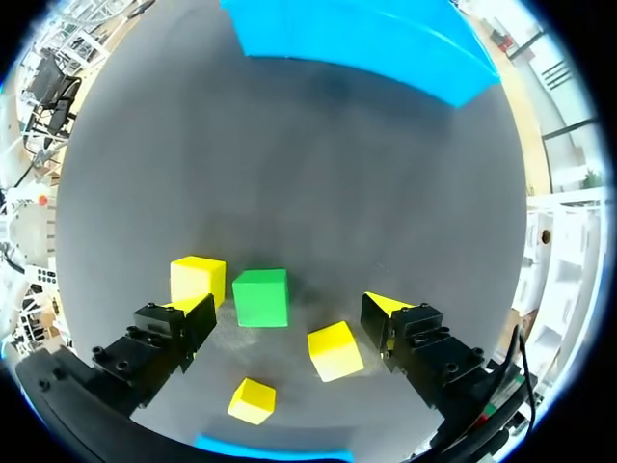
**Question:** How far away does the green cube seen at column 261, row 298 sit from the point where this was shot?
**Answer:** 0.105 meters.

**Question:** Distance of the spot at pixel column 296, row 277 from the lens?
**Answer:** 0.133 meters.

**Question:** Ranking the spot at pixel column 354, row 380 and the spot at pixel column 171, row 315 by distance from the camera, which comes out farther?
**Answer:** The spot at pixel column 354, row 380.

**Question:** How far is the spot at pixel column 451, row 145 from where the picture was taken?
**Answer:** 0.125 meters.

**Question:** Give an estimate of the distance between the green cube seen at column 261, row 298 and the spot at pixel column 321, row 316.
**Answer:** 0.052 meters.

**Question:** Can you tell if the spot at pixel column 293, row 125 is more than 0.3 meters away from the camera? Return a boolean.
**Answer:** False

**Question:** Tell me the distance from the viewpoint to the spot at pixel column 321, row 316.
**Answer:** 0.132 meters.

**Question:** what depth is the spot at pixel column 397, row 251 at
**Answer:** 0.130 meters.

